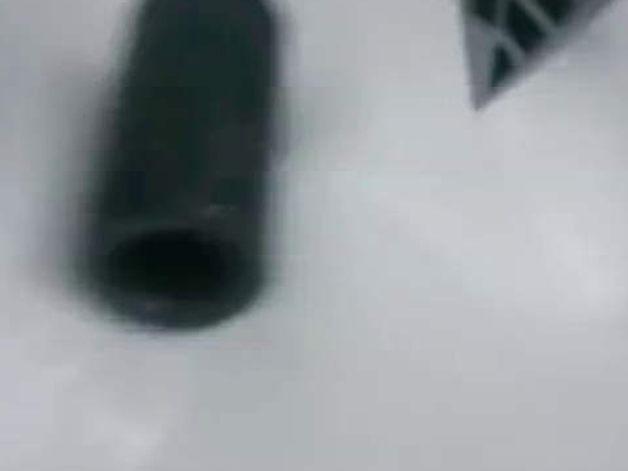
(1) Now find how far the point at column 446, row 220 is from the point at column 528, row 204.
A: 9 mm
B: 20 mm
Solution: B
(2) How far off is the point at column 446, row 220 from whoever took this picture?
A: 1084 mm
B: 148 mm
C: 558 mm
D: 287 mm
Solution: B
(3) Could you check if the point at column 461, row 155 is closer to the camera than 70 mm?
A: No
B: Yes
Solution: A
